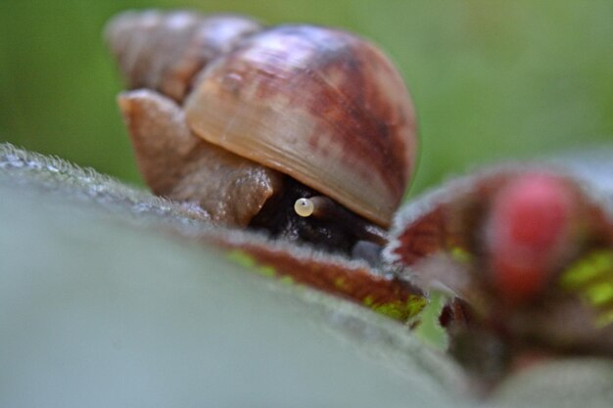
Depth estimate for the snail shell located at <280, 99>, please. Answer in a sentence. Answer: The scene depth at the snail shell located at <280, 99> is 99 mm.
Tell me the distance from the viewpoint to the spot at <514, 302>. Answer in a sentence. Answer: In this image, the depth of the spot at <514, 302> is roughly 61 mm.
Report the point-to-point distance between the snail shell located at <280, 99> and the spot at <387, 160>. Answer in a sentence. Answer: From the snail shell located at <280, 99> to the spot at <387, 160> it is 11 mm.
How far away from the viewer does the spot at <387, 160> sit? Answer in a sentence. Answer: From where the picture was taken, the spot at <387, 160> is about 98 mm away.
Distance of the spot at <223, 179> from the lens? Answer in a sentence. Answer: The spot at <223, 179> appears at a camera distance of 106 mm.
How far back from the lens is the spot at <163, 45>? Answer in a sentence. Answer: The distance from the camera to the spot at <163, 45> is 120 mm.
